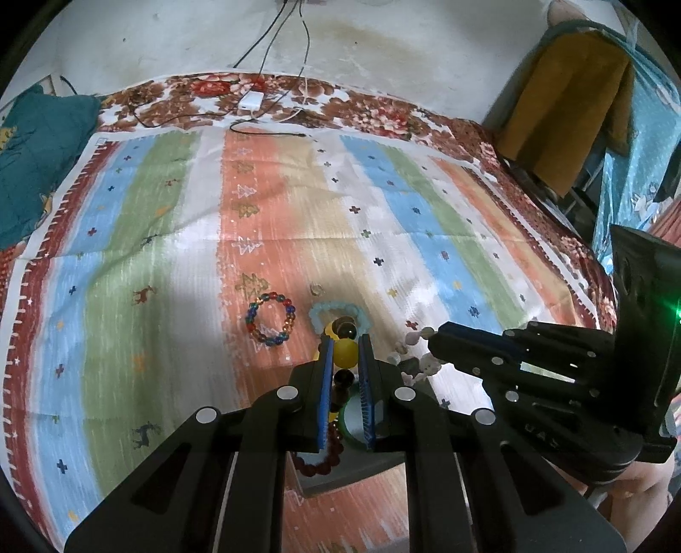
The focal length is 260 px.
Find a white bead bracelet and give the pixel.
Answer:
(424, 364)

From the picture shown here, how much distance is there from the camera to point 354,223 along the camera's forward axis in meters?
0.434

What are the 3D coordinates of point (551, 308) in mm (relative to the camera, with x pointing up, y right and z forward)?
(-68, 503, 491)

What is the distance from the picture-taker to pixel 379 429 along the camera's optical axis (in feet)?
0.211

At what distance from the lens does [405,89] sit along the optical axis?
2.927 ft

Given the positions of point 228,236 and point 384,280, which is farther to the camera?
point 384,280

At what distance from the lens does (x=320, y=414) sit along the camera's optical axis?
7.0cm

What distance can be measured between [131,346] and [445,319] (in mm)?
413

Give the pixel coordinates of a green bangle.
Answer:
[351, 419]

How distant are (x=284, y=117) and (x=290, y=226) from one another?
1.550 ft

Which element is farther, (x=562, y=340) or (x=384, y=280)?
(x=384, y=280)

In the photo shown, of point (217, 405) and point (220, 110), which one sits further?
point (220, 110)

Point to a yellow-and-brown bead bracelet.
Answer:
(345, 351)

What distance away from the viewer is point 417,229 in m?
0.475

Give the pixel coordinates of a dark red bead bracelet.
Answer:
(319, 462)

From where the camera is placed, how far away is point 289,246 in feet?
1.187

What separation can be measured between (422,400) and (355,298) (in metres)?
0.272

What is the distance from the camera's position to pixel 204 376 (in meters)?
0.221

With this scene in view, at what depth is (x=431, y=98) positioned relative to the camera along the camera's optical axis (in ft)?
3.109

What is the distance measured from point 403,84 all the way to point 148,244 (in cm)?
111.8

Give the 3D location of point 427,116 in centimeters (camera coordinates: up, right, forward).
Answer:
(72.1, 36.1, 94.6)
